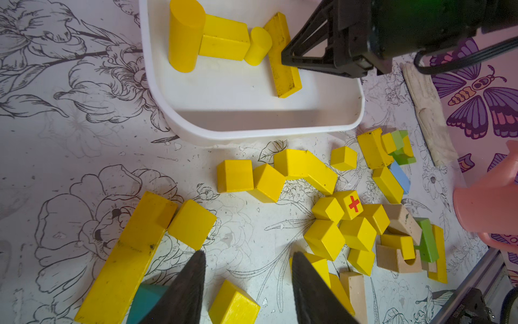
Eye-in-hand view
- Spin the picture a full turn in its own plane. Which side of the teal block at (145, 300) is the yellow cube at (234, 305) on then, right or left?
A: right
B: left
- A: right
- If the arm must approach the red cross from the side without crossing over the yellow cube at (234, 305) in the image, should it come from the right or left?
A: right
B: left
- A: right
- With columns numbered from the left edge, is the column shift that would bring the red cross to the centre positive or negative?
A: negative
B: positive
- A: negative
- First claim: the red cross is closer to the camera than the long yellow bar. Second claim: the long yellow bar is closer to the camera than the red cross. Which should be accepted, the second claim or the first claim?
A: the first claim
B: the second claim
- B: the second claim
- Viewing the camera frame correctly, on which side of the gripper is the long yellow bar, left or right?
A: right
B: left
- B: left
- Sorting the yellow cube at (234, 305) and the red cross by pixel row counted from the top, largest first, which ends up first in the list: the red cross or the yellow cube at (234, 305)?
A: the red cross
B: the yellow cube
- B: the yellow cube
